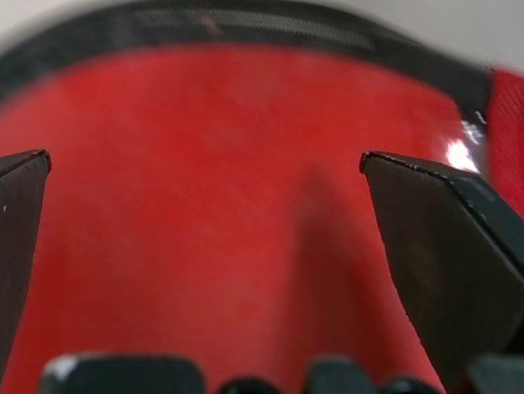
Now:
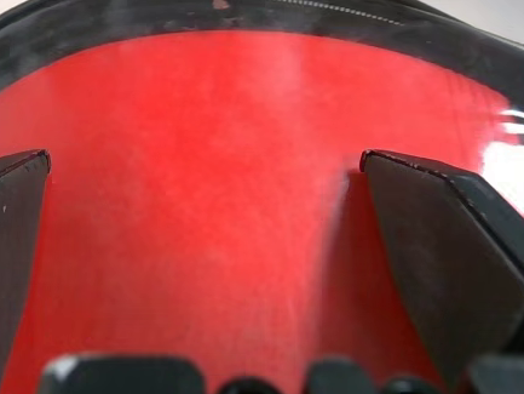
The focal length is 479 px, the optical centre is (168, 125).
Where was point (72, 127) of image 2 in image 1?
[83, 127]
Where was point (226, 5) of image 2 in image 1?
[216, 29]
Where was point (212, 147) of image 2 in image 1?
[201, 144]
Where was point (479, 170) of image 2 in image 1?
hidden
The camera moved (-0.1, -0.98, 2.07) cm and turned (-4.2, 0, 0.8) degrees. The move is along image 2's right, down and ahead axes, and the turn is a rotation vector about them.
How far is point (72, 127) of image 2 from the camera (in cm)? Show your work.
In image 1: (83, 127)
Lens distortion: small
With the camera's turn undone = (83, 127) rotated by (4.2, 0, -0.8) degrees = (83, 93)
Parallax in y = 93 - 127 = -34 px
Pixels from centre = 93 - 125 = -32 px
Depth = (focal length · move down - pixels from centre · move ahead) / parallax = (479 · (-0.98) - (-32) · 2.07) / (-34) = (-469.42 - (-66.24)) / (-34) = -403.18 / (-34) = 11.9 cm
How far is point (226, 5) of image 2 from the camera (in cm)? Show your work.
In image 1: (216, 29)
Lens distortion: small
With the camera's turn undone = (216, 29) rotated by (4.2, 0, -0.8) degrees = (215, -9)
Parallax in y = -9 - 5 = -14 px
Pixels from centre = -9 - 125 = -134 px
Depth = (focal length · move down - pixels from centre · move ahead) / parallax = (479 · (-0.98) - (-134) · 2.07) / (-14) = (-469.42 - (-277.38)) / (-14) = -192.04 / (-14) = 13.7 cm
